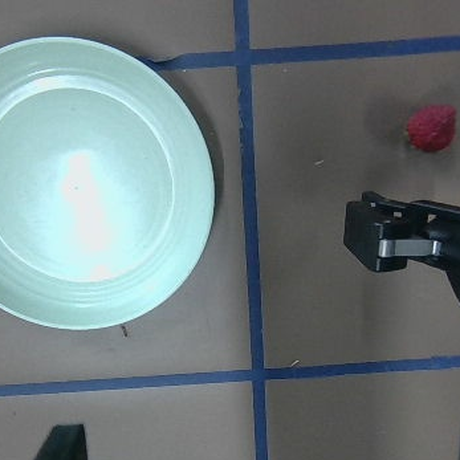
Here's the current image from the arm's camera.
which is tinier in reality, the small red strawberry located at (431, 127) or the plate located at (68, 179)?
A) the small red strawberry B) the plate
A
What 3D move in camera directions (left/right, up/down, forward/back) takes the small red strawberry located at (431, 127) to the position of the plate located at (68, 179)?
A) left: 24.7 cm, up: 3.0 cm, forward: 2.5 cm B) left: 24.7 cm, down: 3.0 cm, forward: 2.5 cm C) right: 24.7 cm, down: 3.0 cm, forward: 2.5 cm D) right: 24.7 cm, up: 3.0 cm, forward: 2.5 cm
B
